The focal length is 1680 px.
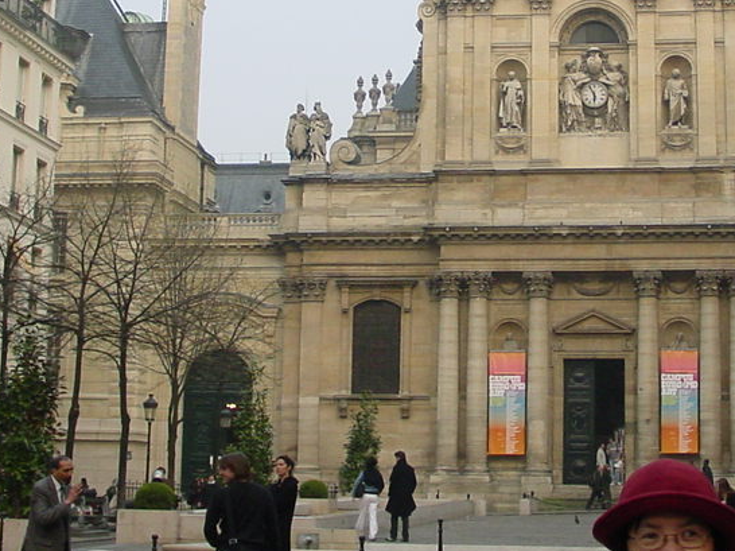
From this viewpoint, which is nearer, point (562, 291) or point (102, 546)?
point (102, 546)

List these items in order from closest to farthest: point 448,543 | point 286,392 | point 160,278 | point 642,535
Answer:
point 642,535 → point 448,543 → point 160,278 → point 286,392

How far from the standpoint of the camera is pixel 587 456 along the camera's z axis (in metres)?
50.9

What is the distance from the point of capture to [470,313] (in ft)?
168

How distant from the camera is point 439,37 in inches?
2063

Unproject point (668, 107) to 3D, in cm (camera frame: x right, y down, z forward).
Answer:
(923, -515, 5086)

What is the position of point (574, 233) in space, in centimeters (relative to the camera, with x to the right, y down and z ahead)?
(623, -125, 5040)

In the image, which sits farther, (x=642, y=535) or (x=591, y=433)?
(x=591, y=433)

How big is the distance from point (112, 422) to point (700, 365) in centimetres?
1931

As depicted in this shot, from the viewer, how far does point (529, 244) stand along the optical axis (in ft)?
167

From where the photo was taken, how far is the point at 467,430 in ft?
168

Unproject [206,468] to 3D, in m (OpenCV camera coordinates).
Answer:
(-5.22, 6.24, 55.77)

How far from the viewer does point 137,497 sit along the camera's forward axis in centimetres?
3314

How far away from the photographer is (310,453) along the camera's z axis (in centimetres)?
5231

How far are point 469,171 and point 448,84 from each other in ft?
9.56

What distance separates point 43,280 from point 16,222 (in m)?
1.97

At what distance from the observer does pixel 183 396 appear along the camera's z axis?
55.9 m

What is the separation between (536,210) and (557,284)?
2.39 metres

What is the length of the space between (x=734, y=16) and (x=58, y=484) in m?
39.7

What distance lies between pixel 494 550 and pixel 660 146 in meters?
27.7

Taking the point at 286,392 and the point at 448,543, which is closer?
the point at 448,543

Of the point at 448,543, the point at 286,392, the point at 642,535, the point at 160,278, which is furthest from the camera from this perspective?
the point at 286,392

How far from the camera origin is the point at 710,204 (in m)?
50.0
